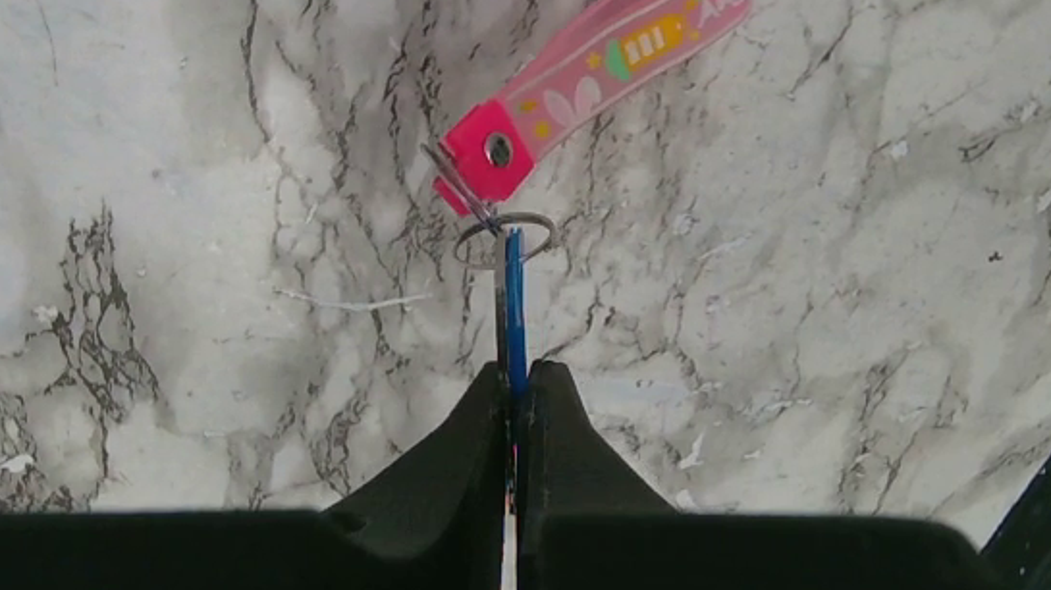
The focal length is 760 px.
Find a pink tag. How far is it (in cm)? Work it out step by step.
Position in the image: (687, 0)
Edge pixels: (572, 23), (625, 94)
Size in the image = √((625 − 572)² + (94 − 23)²) = 89 px
True size ≈ 2.1 cm
Depth = focal length × true size / size in the image = 760 × 2.1 / 89 = 17.9 cm
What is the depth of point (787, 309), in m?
0.262
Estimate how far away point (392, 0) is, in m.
0.187
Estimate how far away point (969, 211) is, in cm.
25.7
